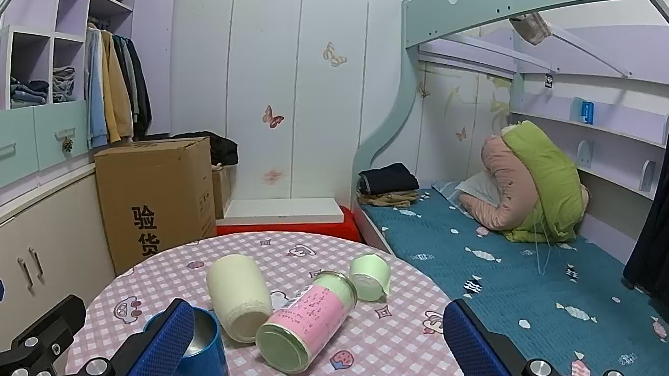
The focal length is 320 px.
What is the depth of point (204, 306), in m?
0.431
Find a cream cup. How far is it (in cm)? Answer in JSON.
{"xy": [239, 296], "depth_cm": 35.3}
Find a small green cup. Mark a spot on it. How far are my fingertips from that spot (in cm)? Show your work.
Where the fingertips would meet: at (321, 299), depth: about 12.9 cm
Small green cup: at (371, 277), depth: about 43.9 cm
Ahead = object depth - fingertip depth = 43.9 - 12.9 = 31.0 cm
Right of the fingertips: about 7.3 cm
Down from the fingertips: about 5.5 cm
Total distance = sqrt(ahead^2 + right^2 + down^2) = sqrt(31.0^2 + 7.3^2 + 5.5^2) = 32.3 cm
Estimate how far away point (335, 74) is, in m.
1.723
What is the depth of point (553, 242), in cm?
125.0
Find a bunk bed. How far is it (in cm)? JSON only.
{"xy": [522, 273], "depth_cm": 104.4}
